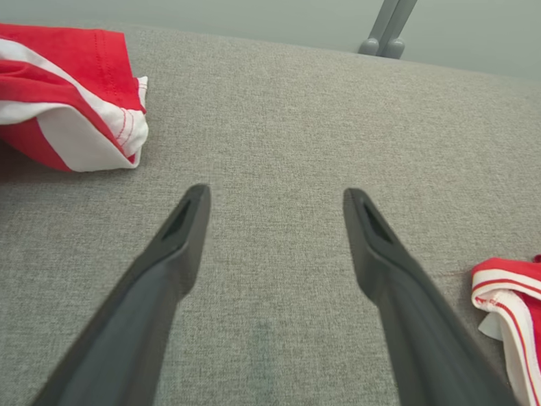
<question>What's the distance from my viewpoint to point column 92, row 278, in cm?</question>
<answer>17.5 cm</answer>
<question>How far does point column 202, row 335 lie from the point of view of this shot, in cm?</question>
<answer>17.2 cm</answer>
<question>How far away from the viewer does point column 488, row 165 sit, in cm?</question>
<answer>28.2 cm</answer>
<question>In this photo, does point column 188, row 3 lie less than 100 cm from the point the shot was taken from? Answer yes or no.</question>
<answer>Yes</answer>
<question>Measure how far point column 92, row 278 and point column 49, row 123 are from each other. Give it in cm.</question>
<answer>8.1 cm</answer>
